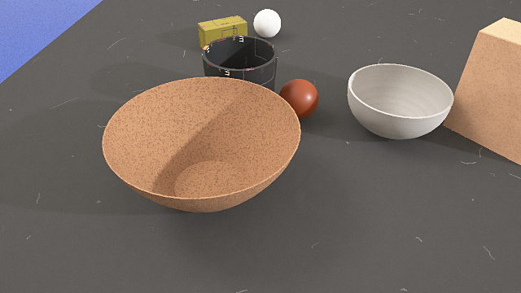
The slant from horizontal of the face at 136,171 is 54°.
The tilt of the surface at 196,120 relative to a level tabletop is 54°.
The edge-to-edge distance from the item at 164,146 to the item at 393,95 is 0.08 m.
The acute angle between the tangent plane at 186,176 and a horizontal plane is 0°.
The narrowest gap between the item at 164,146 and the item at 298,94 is 0.06 m.
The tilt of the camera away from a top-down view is 50°.
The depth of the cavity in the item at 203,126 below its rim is 0.06 m.
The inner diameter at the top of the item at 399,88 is 0.10 m.
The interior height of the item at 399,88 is 0.04 m.
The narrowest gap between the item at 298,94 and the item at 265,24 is 0.16 m.
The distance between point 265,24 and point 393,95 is 0.22 m.
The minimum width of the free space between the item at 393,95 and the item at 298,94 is 0.03 m.
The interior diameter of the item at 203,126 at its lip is 0.15 m.
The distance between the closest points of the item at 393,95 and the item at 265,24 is 0.18 m.
